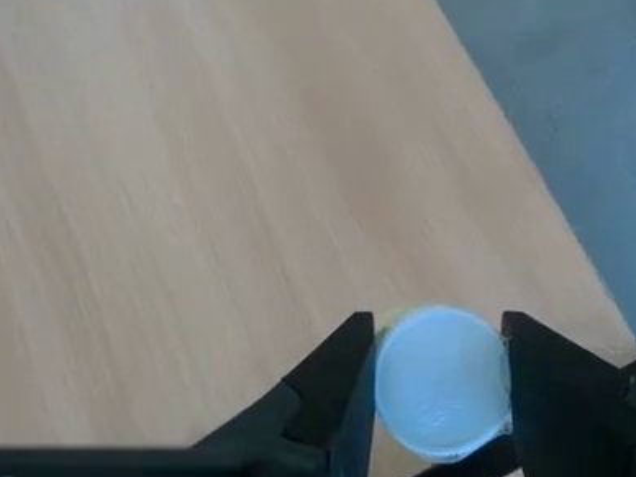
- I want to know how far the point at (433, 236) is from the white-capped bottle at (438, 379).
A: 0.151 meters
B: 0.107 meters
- B
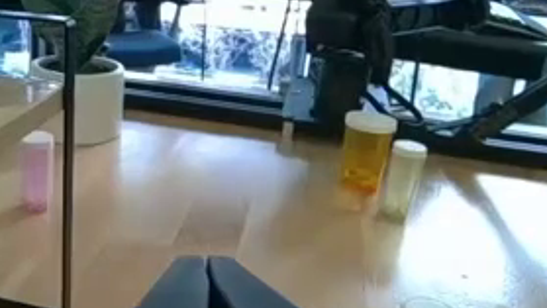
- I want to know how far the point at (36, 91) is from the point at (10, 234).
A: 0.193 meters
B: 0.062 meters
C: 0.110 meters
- A
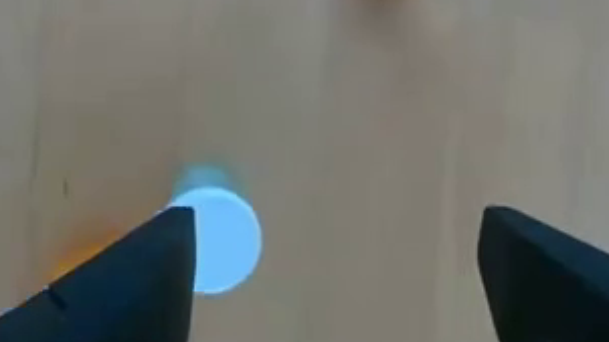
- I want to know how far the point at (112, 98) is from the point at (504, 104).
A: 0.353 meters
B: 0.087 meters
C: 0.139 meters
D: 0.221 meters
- C
